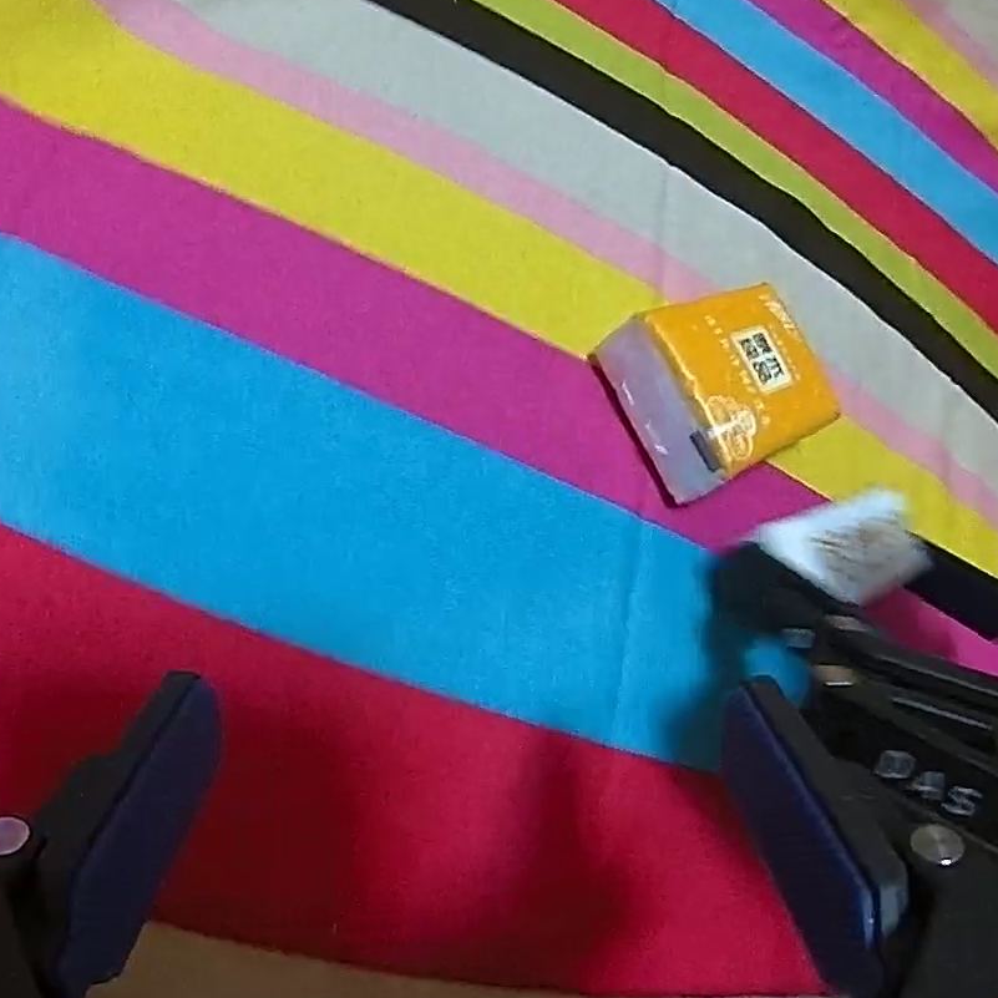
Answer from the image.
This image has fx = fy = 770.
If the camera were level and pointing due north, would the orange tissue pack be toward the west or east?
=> East
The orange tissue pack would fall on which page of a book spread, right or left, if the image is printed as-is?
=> Right
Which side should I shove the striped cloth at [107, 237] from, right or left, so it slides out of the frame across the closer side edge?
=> Right
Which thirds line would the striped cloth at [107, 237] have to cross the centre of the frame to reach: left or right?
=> Right
